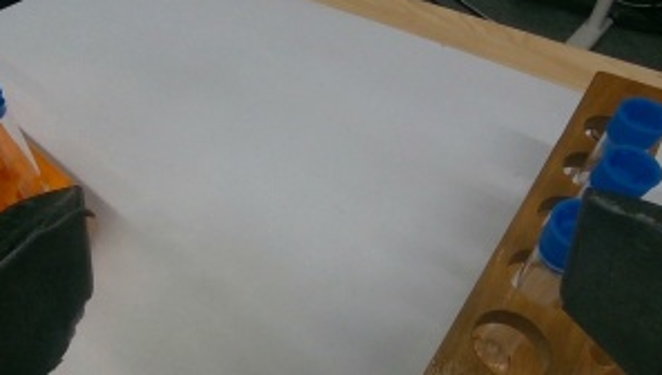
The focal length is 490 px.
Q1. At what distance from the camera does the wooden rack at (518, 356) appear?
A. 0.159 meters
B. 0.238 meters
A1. A.

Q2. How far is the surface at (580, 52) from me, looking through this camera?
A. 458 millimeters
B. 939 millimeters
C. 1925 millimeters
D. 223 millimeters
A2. A.

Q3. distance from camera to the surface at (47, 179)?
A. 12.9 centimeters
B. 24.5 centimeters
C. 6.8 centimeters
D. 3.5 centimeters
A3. B.

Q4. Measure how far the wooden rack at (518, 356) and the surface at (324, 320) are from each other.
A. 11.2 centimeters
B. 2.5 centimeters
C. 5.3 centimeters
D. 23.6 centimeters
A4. A.

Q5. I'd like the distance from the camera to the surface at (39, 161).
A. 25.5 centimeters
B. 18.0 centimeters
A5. A.

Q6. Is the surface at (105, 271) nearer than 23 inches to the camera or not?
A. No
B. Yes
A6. B.

